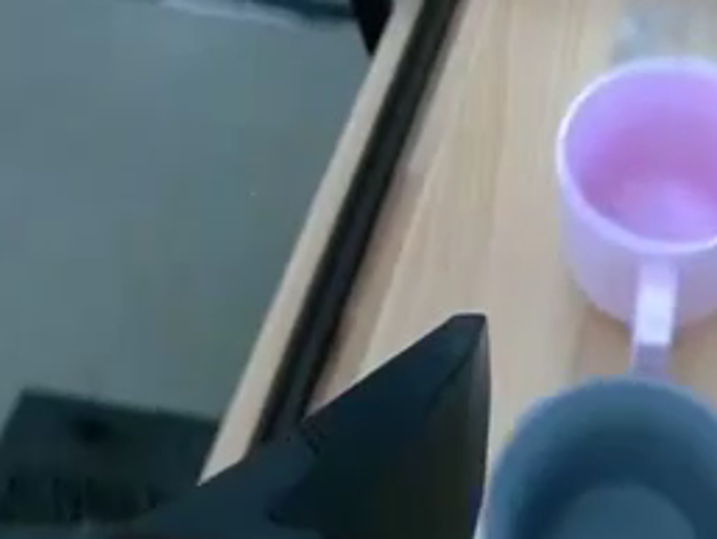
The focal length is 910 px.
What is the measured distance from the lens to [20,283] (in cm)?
165.5

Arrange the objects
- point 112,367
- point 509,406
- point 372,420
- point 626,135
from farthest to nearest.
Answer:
point 112,367
point 509,406
point 626,135
point 372,420

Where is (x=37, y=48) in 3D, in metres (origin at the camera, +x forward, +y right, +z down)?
(1.936, -0.616, -0.441)

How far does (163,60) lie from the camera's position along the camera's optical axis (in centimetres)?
185.4

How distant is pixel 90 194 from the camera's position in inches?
67.79

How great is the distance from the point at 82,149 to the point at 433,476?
5.855ft

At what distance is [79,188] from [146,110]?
19.1 centimetres

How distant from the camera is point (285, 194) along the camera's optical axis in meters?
1.637

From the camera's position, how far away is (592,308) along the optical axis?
56.3 cm

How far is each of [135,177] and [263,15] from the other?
16.69 inches

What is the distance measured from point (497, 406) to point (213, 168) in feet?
4.000

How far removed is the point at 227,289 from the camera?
156.4cm

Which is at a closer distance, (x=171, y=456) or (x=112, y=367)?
(x=171, y=456)

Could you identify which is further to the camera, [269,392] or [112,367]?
[112,367]

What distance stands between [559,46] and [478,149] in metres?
0.112

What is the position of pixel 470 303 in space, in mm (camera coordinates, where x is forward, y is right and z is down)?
(583, 73, 21)

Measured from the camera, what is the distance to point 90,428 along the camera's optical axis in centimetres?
90.9

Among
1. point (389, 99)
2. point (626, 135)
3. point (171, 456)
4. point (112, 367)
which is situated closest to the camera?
point (626, 135)

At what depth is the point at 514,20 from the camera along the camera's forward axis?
0.686m

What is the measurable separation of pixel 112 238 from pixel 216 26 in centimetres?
49.5

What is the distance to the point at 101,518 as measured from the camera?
0.857 metres

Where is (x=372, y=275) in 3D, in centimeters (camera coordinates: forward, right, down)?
(60.8, 1.2, 0.3)

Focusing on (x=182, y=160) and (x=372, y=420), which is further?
(x=182, y=160)
